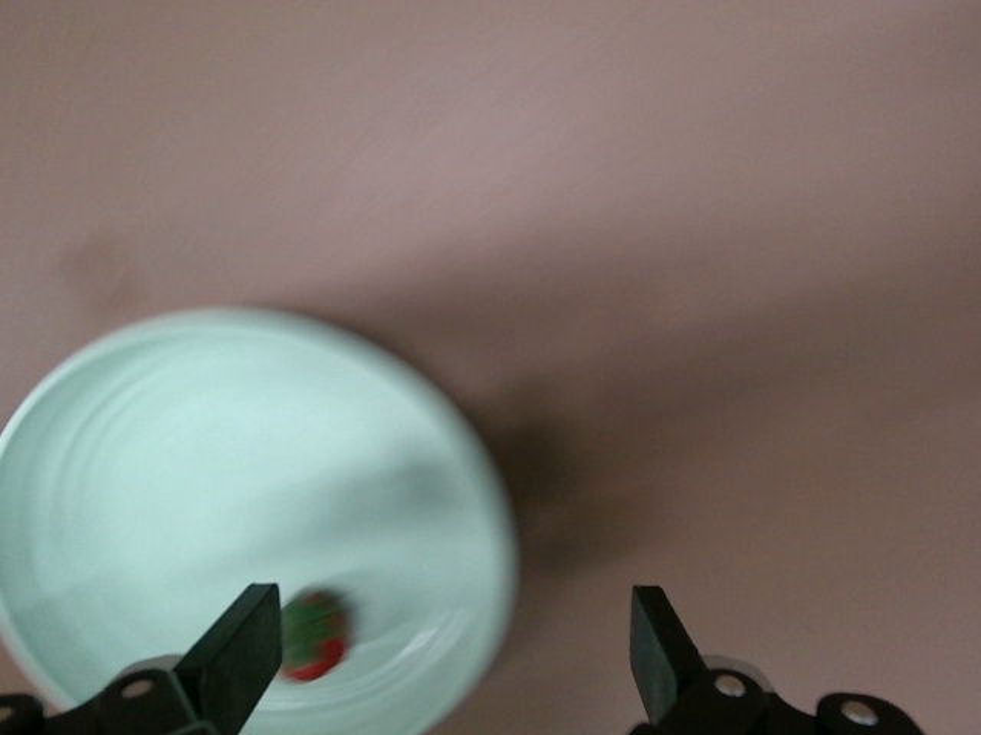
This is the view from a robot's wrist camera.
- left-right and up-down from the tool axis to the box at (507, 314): Box not found
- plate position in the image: (169, 460)
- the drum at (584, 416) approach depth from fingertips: No drum visible
